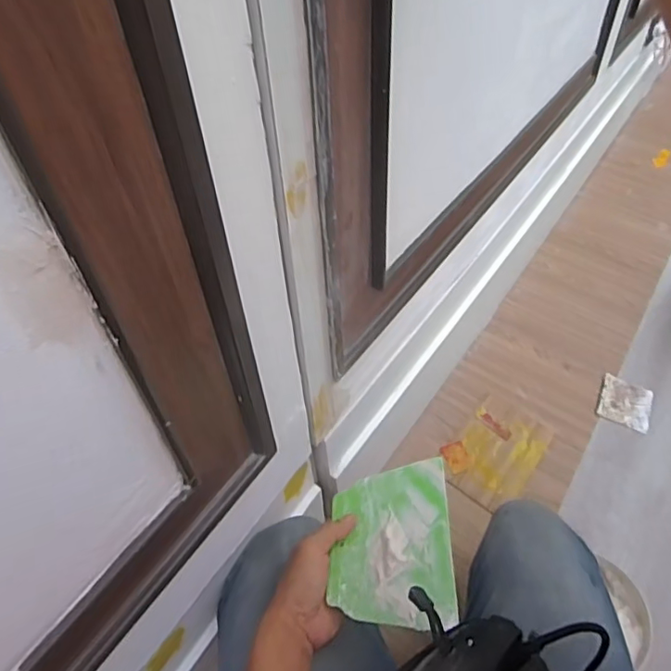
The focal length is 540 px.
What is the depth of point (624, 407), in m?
1.122
